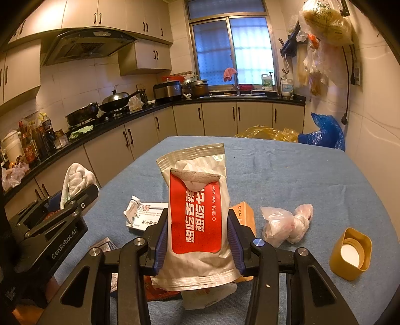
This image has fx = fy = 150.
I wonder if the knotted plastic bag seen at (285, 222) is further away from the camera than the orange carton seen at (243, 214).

no

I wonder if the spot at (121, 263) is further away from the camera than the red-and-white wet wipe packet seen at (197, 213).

no

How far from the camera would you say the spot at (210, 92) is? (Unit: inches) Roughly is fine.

74

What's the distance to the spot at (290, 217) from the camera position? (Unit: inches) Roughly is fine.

6

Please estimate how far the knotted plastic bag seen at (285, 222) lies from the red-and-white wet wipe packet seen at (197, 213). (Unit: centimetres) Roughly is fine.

11

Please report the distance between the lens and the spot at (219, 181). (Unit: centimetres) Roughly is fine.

12

